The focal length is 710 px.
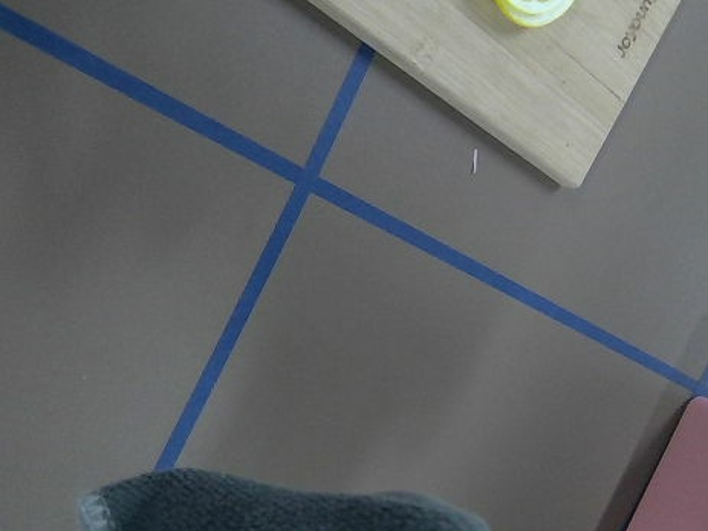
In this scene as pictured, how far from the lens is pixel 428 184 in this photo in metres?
0.438

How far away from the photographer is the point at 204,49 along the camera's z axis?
36.8cm

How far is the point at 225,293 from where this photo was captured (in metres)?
0.400

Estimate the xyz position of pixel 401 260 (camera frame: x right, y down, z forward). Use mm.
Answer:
(30, -3, 442)

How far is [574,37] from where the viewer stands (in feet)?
1.443

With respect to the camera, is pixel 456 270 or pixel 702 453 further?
pixel 702 453

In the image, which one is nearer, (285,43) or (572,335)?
(285,43)

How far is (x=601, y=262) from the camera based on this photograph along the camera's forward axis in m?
0.510

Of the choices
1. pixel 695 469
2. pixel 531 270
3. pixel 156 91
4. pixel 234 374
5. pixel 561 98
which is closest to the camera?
pixel 156 91

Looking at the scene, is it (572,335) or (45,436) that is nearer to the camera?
(45,436)

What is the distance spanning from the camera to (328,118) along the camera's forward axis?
403mm

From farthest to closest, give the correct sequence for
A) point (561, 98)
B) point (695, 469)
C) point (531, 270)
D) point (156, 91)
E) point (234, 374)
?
point (695, 469), point (531, 270), point (561, 98), point (234, 374), point (156, 91)

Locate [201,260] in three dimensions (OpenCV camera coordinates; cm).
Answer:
(-8.3, -0.2, 39.1)

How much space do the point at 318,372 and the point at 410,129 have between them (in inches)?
6.18

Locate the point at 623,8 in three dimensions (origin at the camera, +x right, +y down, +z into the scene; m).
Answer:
(0.169, -0.161, 0.450)

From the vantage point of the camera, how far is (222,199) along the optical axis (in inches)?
15.30

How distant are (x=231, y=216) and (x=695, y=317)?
15.23 inches

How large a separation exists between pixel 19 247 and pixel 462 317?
0.268 m

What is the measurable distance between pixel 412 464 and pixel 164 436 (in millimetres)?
171

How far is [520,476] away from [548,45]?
0.998 feet

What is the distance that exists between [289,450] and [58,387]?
14.1cm

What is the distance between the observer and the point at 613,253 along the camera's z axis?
0.513 meters

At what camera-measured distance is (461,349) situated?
476 mm
